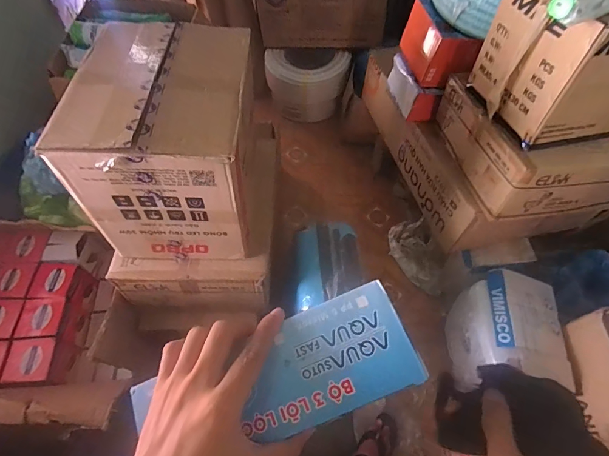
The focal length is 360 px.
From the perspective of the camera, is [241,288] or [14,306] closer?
[241,288]

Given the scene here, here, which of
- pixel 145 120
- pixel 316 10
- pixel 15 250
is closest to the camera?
pixel 145 120

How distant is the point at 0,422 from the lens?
0.919 meters

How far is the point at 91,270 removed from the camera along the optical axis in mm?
1285

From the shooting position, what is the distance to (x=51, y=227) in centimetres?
108.8

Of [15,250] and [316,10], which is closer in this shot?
[15,250]

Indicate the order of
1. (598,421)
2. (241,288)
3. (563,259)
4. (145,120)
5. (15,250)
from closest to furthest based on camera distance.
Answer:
(145,120), (241,288), (598,421), (15,250), (563,259)

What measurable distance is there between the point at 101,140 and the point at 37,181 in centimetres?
78.1

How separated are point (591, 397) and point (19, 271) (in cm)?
184.2

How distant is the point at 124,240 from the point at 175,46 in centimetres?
45.7

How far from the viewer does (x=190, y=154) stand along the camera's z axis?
61.9cm

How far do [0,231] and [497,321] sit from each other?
1671 millimetres

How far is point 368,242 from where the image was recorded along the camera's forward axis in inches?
66.60

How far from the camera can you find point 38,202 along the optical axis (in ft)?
3.860

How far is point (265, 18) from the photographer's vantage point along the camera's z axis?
1.815m

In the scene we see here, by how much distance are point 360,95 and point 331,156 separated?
0.389 meters

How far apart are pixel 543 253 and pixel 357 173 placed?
2.979 ft

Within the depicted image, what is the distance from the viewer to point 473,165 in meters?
1.053

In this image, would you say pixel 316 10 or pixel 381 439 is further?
pixel 316 10

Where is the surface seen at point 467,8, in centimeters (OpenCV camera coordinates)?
(47.3, -63.8, 103.5)

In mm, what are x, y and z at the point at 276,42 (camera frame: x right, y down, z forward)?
(-147, -983, 1880)

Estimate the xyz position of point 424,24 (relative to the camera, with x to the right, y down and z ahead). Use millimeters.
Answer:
(399, -675, 1179)

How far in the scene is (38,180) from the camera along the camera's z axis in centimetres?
116.9
